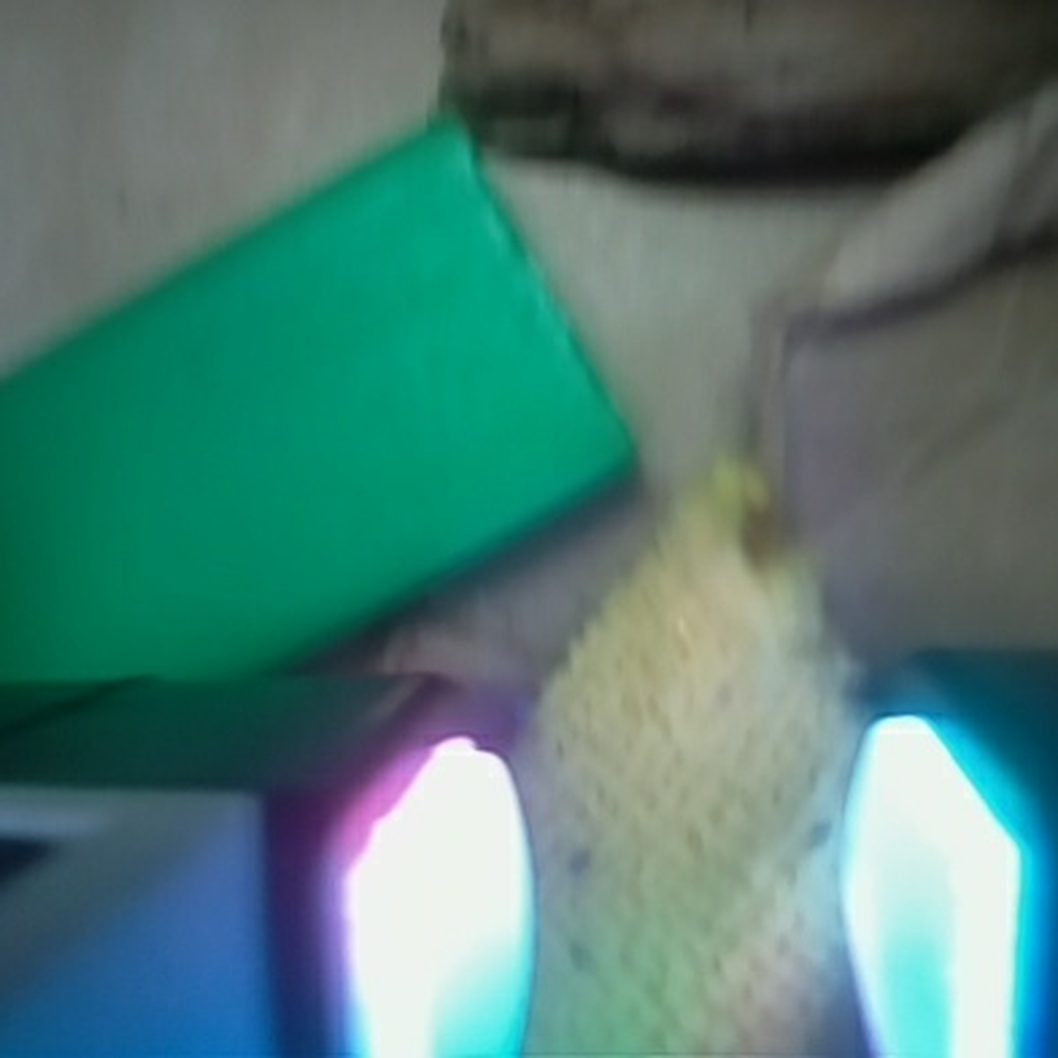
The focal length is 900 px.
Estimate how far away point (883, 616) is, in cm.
7.3
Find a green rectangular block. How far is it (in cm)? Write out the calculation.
Pixel: (354, 398)
Edges: (103, 316), (294, 657)
Span in the image = √((294 − 103)² + (657 − 316)²) = 391 px
Actual span ≈ 2.9 cm
Depth = focal length × actual span / span in the image = 900 × 2.9 / 391 = 6.7 cm
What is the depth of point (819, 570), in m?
0.073
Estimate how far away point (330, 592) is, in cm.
6.4
